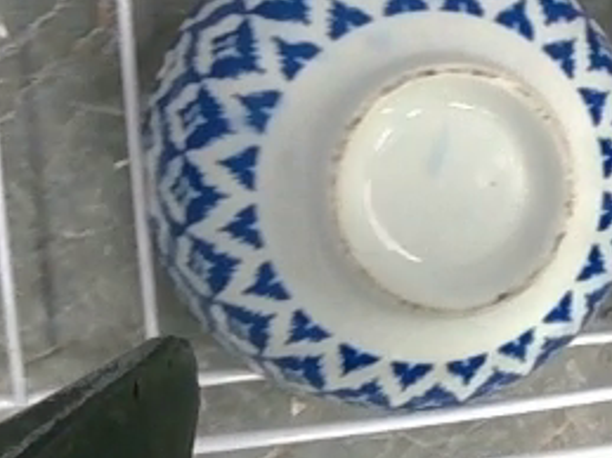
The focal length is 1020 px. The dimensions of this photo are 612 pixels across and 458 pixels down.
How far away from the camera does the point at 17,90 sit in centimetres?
25.8

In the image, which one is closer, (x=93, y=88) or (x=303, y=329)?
(x=303, y=329)

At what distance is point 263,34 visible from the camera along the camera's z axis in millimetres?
201

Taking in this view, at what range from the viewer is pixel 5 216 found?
25.9cm

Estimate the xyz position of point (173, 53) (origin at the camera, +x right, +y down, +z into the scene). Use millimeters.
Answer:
(-27, -37, 226)

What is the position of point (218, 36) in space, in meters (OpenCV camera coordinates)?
(-0.016, -0.038, 0.209)

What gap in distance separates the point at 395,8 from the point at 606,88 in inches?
1.86

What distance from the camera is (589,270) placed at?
206 mm

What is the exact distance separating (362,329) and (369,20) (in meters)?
0.060

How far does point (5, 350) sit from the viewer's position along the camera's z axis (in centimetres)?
26.3

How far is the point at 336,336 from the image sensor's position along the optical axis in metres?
0.204

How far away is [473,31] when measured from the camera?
195 mm

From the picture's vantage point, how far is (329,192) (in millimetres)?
187

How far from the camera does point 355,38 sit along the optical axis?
0.194 meters

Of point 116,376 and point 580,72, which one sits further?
point 580,72

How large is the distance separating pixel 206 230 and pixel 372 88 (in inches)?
1.74

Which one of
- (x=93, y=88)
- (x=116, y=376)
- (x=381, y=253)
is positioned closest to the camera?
(x=116, y=376)

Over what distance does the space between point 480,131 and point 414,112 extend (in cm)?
1.3

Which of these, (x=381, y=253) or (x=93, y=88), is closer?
(x=381, y=253)

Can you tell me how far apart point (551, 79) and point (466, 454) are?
0.400 feet

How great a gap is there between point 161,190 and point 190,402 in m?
0.079

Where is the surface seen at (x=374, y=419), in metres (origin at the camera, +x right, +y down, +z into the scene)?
(0.019, 0.050, 0.273)

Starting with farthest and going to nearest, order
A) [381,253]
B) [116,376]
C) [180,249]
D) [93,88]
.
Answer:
[93,88] → [180,249] → [381,253] → [116,376]
